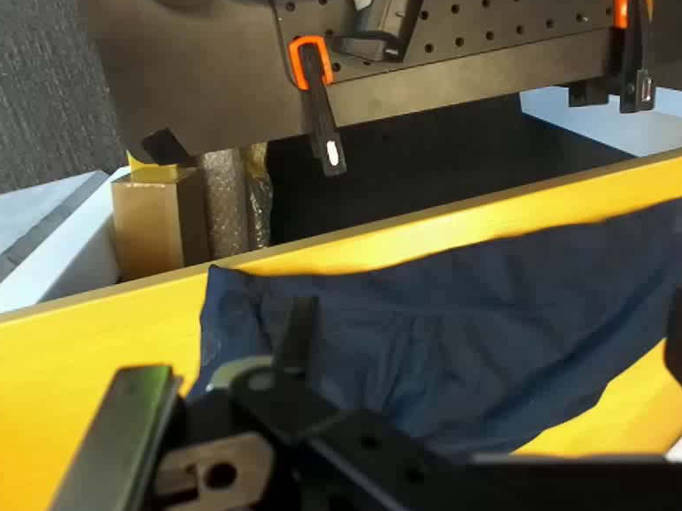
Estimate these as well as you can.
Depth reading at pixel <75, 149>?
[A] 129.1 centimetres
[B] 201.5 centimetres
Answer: A
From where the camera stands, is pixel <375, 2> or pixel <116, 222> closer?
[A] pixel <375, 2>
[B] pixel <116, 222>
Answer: A
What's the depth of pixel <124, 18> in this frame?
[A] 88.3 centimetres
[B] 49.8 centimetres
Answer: B
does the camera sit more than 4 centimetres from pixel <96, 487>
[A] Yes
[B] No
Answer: A
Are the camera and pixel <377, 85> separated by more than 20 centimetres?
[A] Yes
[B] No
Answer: A
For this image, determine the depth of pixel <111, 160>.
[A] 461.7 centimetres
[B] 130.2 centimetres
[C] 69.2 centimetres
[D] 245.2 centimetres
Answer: B
